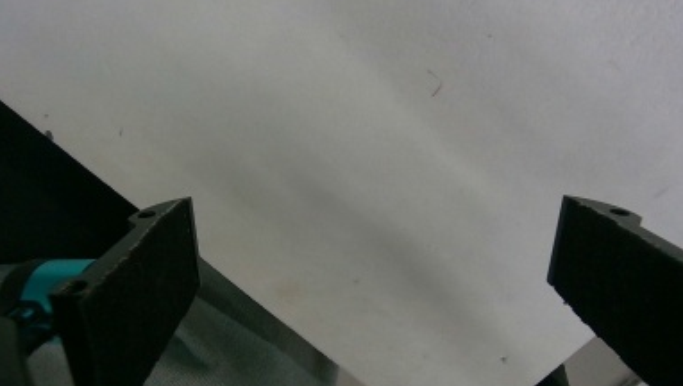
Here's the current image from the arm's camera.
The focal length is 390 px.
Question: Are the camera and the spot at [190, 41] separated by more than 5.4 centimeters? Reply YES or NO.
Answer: YES

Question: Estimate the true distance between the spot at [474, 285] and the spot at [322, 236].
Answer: It's about 5.4 centimeters.

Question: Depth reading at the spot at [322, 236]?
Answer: Roughly 13.1 centimeters.

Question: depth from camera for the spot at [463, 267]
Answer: Its depth is about 13.1 centimeters.

